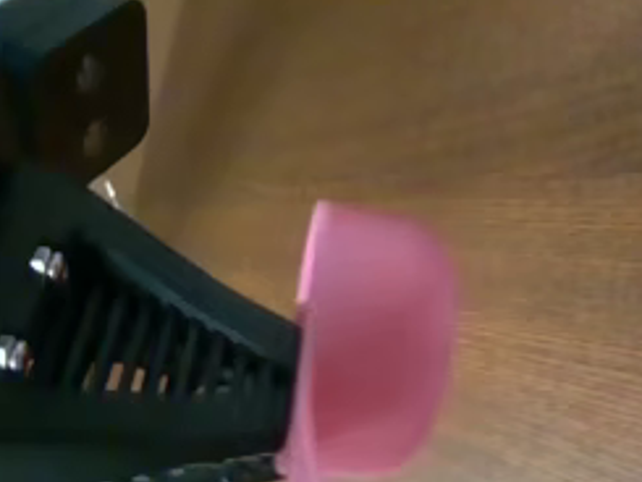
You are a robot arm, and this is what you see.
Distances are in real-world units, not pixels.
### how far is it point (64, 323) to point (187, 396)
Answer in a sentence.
It's about 3 cm.

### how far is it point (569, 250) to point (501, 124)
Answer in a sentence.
It's about 7 cm.

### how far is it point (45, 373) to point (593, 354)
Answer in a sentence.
It's about 19 cm.

